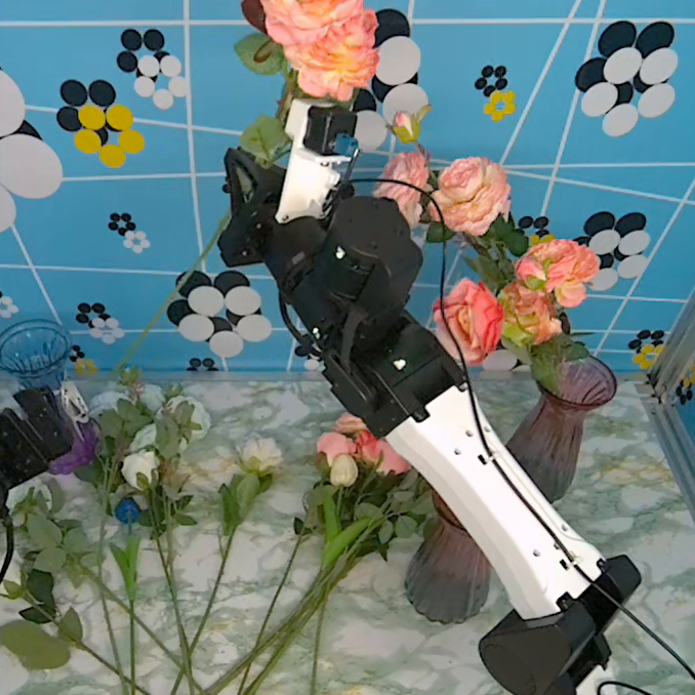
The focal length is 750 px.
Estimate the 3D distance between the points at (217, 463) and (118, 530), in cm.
17.9
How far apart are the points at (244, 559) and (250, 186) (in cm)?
54.6
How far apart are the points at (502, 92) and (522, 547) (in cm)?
62.9
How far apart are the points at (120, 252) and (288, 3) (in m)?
0.633
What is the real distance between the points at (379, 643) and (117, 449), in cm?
45.2
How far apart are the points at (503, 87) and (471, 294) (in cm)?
38.0
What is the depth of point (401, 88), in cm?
91.5
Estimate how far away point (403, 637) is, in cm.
94.8
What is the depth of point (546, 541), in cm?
55.7
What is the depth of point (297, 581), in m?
0.990
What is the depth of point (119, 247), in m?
1.083
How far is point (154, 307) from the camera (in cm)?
118.0
